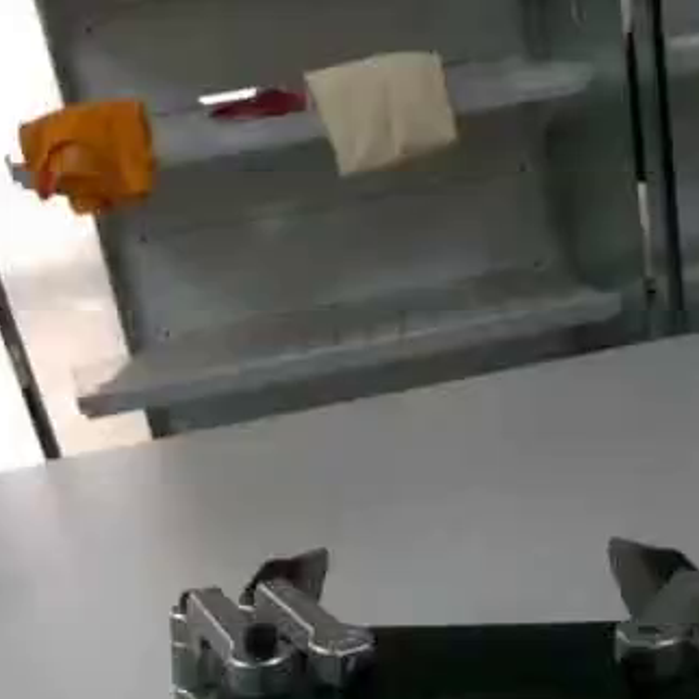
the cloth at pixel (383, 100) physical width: 7.3 in
